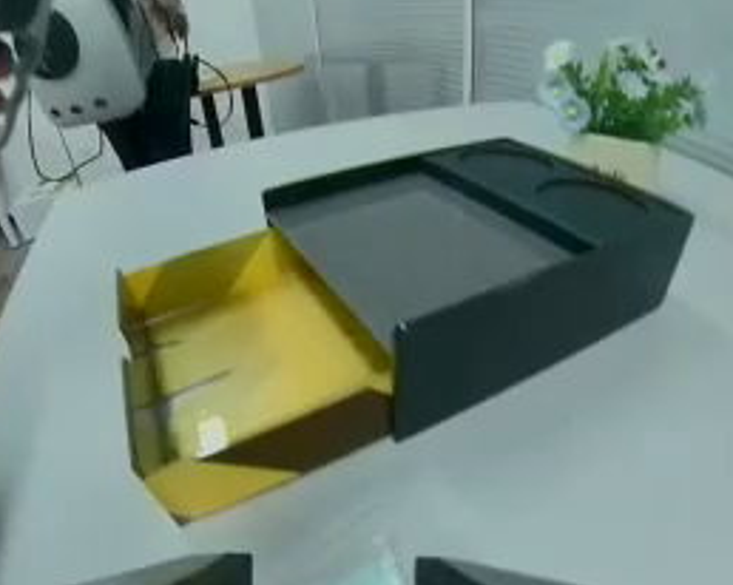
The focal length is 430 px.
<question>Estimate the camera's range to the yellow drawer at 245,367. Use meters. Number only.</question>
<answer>0.272</answer>
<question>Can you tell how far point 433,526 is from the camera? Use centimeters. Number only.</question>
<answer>18.4</answer>
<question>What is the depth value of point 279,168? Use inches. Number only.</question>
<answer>23.9</answer>
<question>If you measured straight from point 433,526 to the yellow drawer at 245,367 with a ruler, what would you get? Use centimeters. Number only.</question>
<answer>15.5</answer>
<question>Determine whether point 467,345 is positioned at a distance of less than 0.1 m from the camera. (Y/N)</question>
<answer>N</answer>
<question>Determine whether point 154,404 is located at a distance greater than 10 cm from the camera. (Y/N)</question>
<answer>Y</answer>
